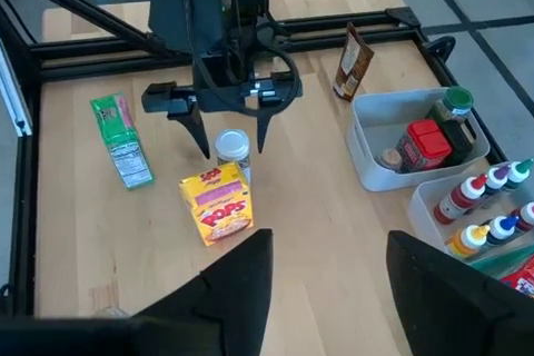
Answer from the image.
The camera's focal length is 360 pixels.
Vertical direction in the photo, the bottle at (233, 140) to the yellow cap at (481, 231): down.
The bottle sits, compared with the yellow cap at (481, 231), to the left in the photo.
